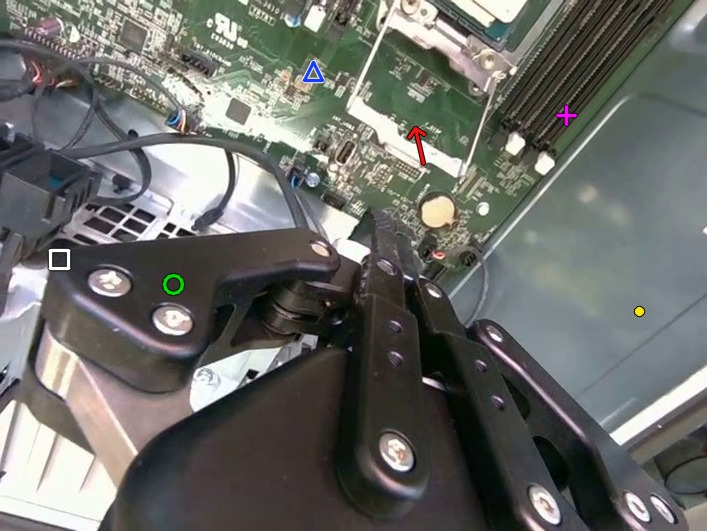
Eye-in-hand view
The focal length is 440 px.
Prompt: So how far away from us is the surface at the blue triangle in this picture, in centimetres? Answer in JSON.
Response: {"value_cm": 21.9}

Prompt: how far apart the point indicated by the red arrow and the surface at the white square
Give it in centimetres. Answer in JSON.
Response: {"value_cm": 19.8}

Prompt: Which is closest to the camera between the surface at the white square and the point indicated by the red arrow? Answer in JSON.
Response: {"value": "surface at the white square"}

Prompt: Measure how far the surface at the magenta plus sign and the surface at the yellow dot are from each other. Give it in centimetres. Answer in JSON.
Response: {"value_cm": 11.6}

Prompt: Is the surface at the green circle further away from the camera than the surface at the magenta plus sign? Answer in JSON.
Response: {"value": false}

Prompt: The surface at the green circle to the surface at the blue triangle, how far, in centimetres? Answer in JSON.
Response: {"value_cm": 17.4}

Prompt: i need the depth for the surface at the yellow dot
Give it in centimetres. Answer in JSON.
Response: {"value_cm": 16.0}

